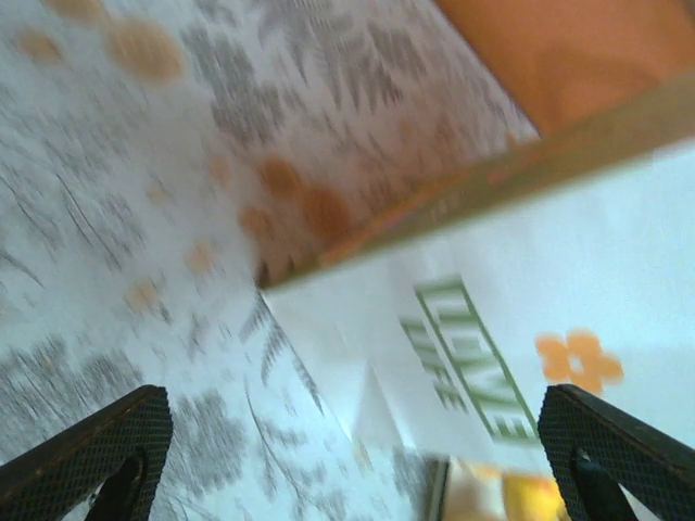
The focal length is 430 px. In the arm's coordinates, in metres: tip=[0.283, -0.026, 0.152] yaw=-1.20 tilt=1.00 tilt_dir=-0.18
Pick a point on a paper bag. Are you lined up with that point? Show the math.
Paper bag: at (469, 301)
Spot straight below the gripper: (165, 408)
Error right in the image ≈ 0.061 m
Error up in the image ≈ 0.035 m
Image right, in the arm's axes = (cos(yaw), sin(yaw)) = (cos(-1.20), sin(-1.20)) = (0.362, -0.932)
Image up, in the arm's axes = (-sin(yaw), cos(yaw)) = (0.932, 0.362)
Move = error right · image right + error up · image up = 0.061 · (0.362, -0.932) + 0.035 · (0.932, 0.362) = (0.055, -0.044) m
Goal = tip + move = (0.283, -0.026) + (0.055, -0.044) = (0.338, -0.070) m
Distance to move = √(0.055² + (-0.044)²) = 0.070 m
Lined up (within 0.02 m)? 0.070 ≥ 0.02, so no
